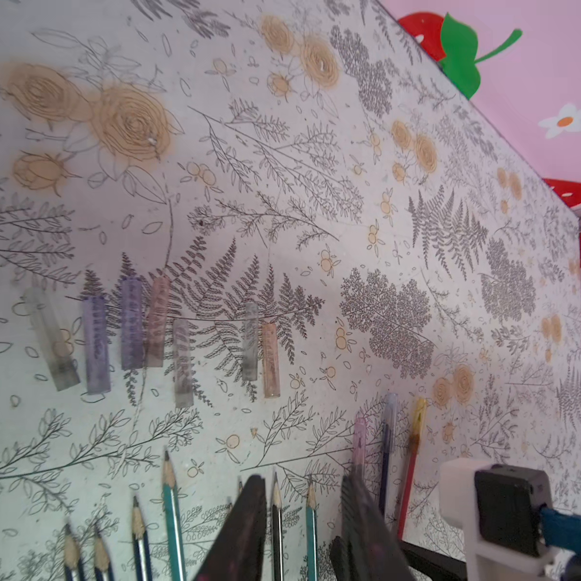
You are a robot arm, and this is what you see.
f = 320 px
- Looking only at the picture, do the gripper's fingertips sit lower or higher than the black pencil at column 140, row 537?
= higher
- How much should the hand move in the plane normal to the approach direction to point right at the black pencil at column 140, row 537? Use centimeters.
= left 8.6; down 8.9
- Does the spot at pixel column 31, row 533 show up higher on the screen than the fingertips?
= no
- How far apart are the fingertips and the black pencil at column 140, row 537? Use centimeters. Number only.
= 12.9
